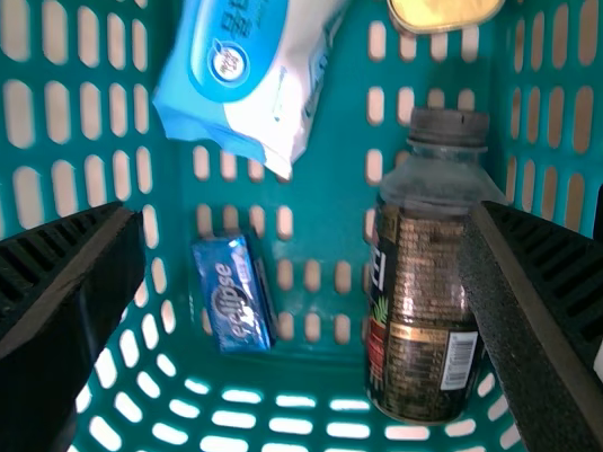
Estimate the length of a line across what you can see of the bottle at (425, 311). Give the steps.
Actual size ≈ 16.1 cm
Opposite edges: (410, 422), (453, 111)
Apparent size = sqrt((453 - 410)^2 + (422 - 111)^2) = 314 px
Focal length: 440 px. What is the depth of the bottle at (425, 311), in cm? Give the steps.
Depth = focal length * actual size / apparent size = 440 * 16.1 / 314 = 22.6 cm
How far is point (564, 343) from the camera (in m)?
0.07
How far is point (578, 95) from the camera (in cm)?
17.2
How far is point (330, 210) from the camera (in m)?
0.28
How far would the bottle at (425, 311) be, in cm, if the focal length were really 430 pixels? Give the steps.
Depth = focal length * actual size / apparent size = 430 * 16.1 / 314 = 22.0 cm
